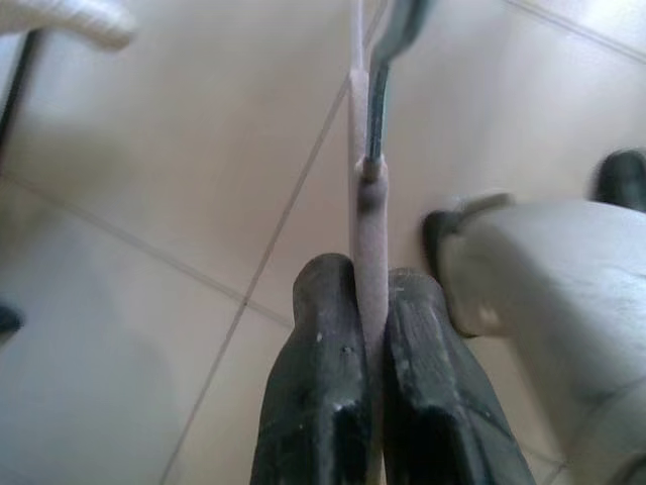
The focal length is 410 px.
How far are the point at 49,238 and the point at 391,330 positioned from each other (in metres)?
0.918

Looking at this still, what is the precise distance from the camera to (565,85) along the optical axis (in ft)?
1.767

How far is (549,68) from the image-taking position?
0.539 metres

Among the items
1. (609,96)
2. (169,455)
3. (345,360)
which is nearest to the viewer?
(345,360)

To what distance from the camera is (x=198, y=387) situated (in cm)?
72.2

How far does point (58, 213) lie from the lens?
78.9 cm

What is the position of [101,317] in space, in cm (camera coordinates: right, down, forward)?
(-43.3, 14.5, 78.4)

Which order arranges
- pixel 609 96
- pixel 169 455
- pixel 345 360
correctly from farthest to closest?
pixel 169 455 → pixel 609 96 → pixel 345 360

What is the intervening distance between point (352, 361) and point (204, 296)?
0.660 meters

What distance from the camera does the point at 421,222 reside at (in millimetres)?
580

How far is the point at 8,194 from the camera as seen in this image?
2.654 feet

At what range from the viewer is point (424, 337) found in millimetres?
66

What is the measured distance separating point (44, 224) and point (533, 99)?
0.878 m

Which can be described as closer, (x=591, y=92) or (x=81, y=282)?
(x=591, y=92)

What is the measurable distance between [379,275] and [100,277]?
32.42 inches

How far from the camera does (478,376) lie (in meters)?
0.065

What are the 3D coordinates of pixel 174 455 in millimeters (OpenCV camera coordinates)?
(-289, 400, 770)

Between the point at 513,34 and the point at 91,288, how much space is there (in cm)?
82.0

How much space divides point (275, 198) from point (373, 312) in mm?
560

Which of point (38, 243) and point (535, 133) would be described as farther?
point (38, 243)

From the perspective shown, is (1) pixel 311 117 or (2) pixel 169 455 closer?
(1) pixel 311 117

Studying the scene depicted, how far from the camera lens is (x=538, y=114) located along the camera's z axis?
0.549 m

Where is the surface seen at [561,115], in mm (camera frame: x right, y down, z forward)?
(309, -167, 544)
